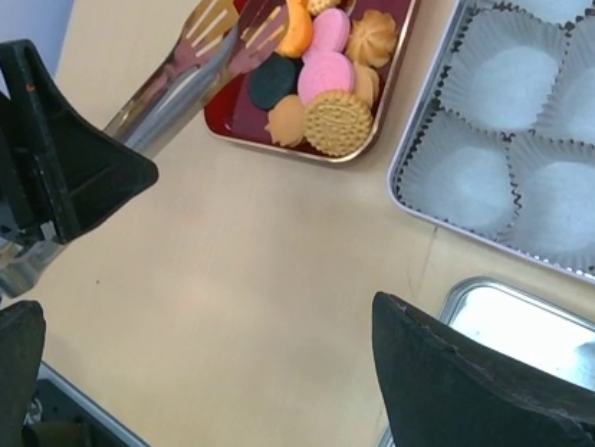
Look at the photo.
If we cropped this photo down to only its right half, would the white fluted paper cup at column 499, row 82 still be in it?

yes

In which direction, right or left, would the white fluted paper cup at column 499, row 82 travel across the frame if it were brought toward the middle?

left

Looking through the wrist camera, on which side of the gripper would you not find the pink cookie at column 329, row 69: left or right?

left

